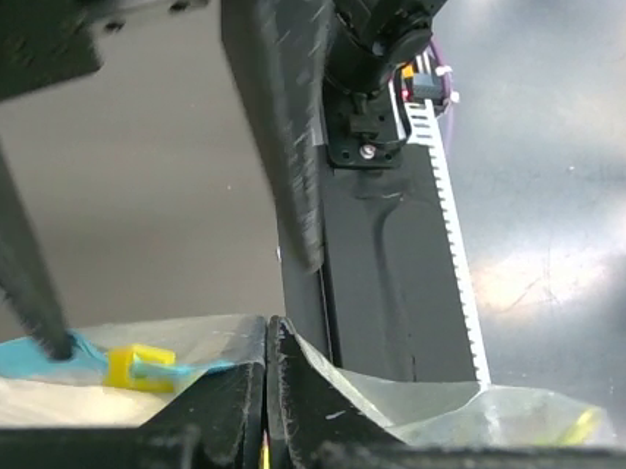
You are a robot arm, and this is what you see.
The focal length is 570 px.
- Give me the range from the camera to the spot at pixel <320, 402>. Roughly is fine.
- 9 cm
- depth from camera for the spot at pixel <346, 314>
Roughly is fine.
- 46 cm
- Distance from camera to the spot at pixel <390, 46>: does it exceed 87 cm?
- no
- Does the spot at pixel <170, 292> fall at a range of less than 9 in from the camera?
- no
